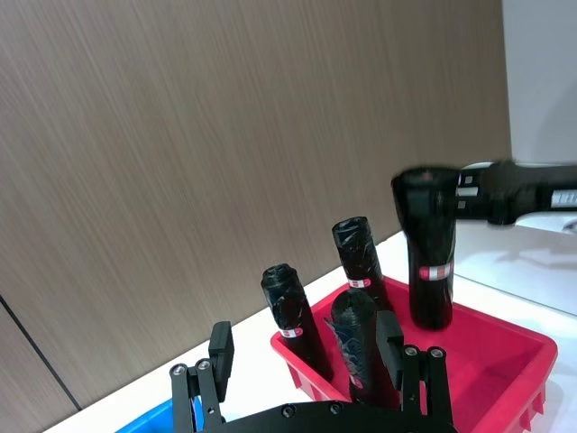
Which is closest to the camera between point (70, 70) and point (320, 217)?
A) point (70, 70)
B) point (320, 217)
A
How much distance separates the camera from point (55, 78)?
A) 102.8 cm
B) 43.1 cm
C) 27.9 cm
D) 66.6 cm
B
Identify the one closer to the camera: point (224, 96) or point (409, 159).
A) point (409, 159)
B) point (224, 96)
B
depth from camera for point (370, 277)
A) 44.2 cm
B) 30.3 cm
A
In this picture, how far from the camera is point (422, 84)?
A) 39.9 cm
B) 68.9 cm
B
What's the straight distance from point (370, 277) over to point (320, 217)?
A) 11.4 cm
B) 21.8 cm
B
